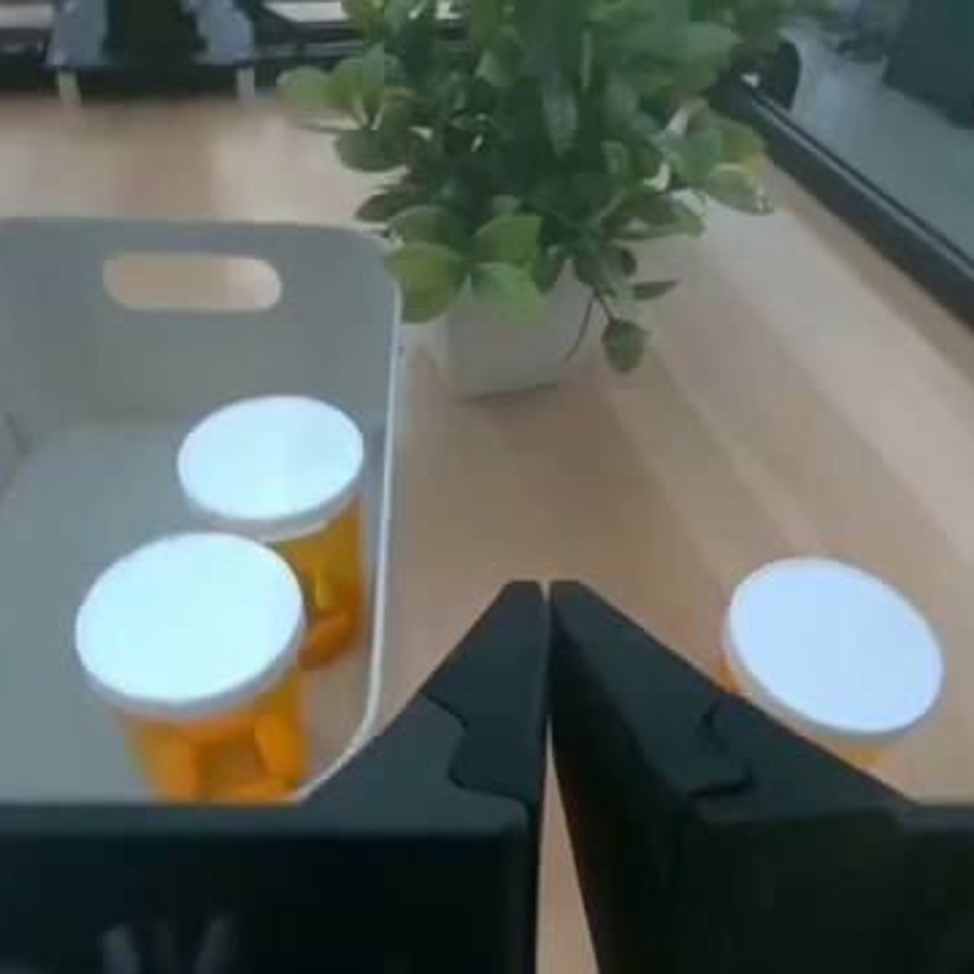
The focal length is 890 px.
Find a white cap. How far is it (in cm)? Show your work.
Position in the image: (190, 610)
Edge pixels: (77, 626), (304, 626)
Size in pixels = 304 - 77 = 227 px
True size ≈ 4.7 cm
Distance from the camera = focal length * true size / size in pixels = 890 * 4.7 / 227 = 18.4 cm
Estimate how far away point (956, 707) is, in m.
0.27
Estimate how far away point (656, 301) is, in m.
0.43
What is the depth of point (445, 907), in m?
0.04
